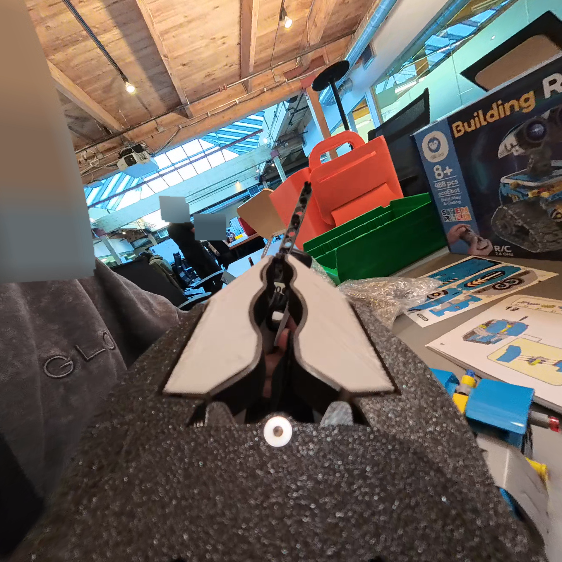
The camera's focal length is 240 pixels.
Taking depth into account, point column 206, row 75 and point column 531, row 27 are 4.19 metres apart.
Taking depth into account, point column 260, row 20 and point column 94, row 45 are 2.18 metres apart.
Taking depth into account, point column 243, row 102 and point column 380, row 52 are 2.55 metres apart.
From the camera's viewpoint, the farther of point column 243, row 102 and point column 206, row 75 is point column 243, row 102.
